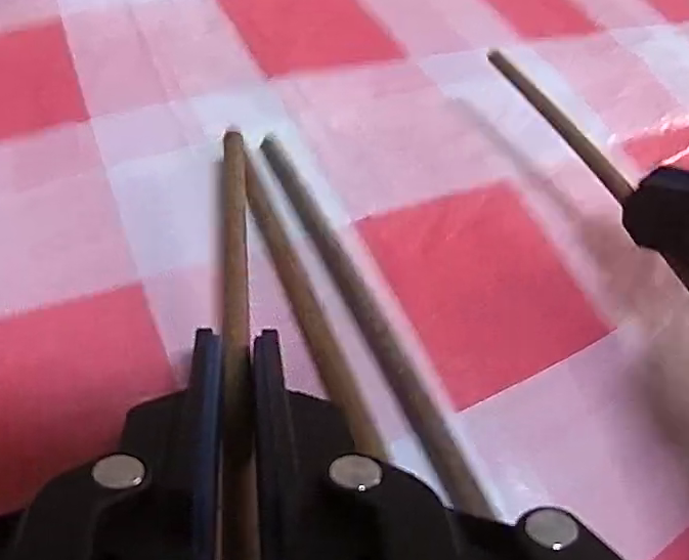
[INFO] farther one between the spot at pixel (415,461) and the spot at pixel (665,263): spot at pixel (665,263)
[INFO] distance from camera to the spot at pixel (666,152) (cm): 21.8
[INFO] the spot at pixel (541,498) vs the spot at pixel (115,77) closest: spot at pixel (541,498)
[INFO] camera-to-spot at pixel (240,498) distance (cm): 11.8
